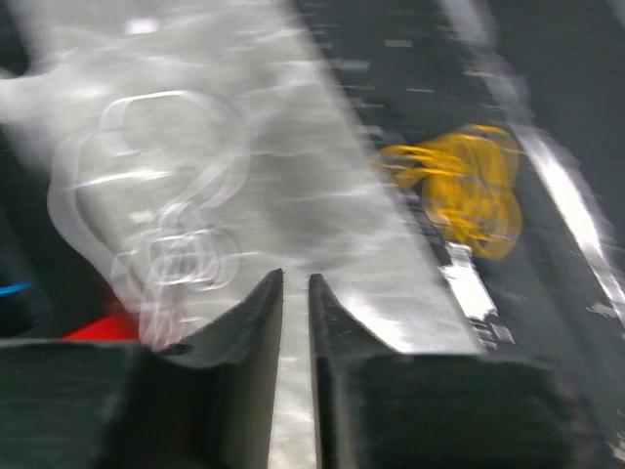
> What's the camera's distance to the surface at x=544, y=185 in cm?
17.5
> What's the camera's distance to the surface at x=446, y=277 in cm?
19.4
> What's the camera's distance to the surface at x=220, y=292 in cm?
22.5
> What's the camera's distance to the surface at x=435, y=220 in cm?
19.1
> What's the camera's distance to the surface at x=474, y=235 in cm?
18.8
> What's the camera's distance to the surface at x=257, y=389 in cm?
8.5
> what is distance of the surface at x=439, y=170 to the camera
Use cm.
18.7
